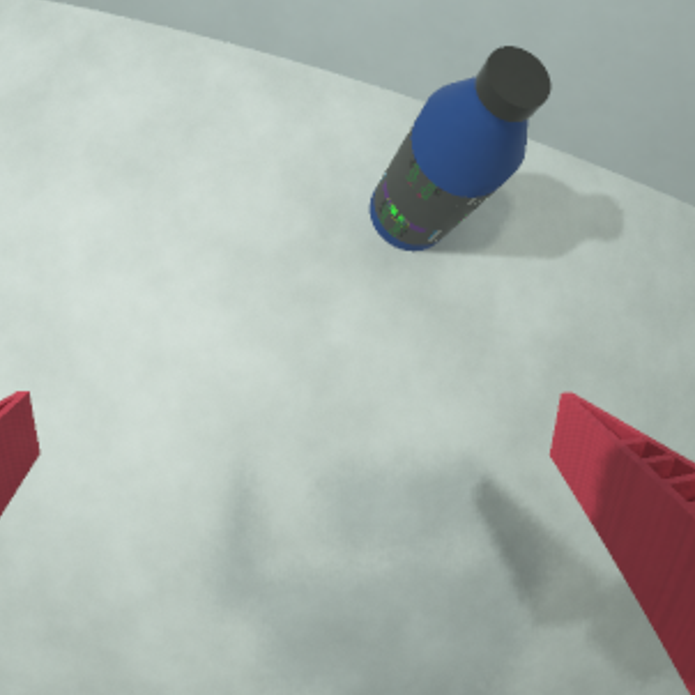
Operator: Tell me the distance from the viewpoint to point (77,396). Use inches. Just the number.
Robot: 13.5
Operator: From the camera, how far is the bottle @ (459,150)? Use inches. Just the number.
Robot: 10.1
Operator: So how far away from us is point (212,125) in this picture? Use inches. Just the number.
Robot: 14.7
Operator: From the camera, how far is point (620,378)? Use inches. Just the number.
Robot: 16.0
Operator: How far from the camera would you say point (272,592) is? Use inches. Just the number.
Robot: 13.8
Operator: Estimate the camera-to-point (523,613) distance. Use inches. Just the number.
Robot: 14.9
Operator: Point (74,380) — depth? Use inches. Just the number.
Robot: 13.5
